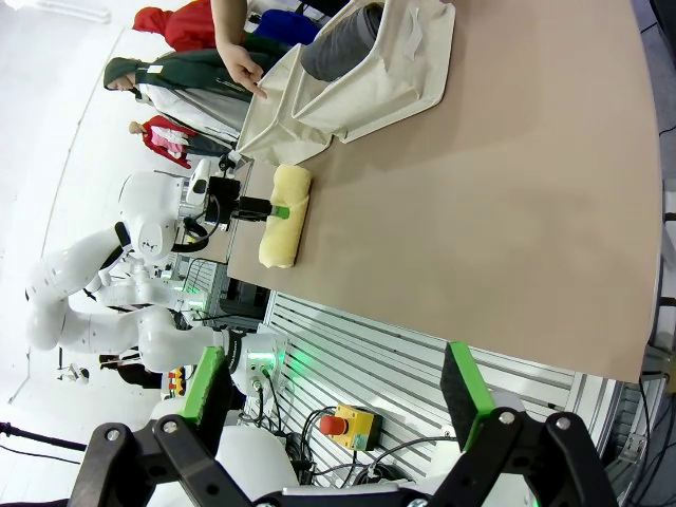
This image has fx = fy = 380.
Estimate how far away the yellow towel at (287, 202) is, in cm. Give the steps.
Actual span ≈ 21.6 cm
Edge pixels: (275, 266), (295, 166)
Span in pixels = √((295 − 275)² + (266 − 166)²) = 102 px
Distance = focal length × actual span / span in pixels = 380 × 21.6 / 102 = 80.5 cm
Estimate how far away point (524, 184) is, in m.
0.37
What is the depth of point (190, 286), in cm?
251.5
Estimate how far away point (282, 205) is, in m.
0.79
